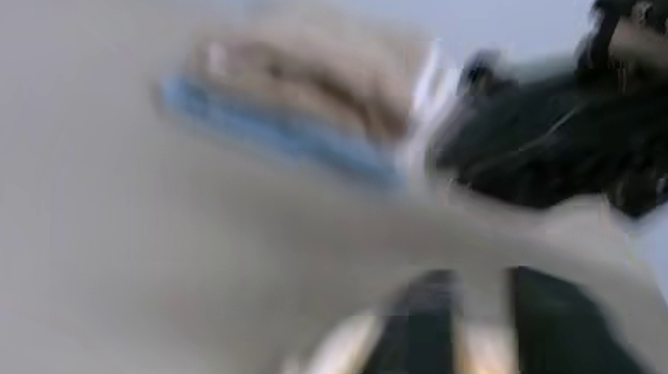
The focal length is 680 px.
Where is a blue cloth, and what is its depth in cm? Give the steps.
Position in the image: (299, 139)
Opposite edges: (161, 94), (399, 174)
Span in the image = sqrt((399 - 161)^2 + (174 - 94)^2) = 251 px
Physical span ≈ 15.3 cm
Distance from the camera = focal length * physical span / span in the image = 680 * 15.3 / 251 = 41.5 cm
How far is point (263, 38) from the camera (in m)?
0.389
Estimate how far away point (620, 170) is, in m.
0.194
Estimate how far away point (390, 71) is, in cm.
40.6
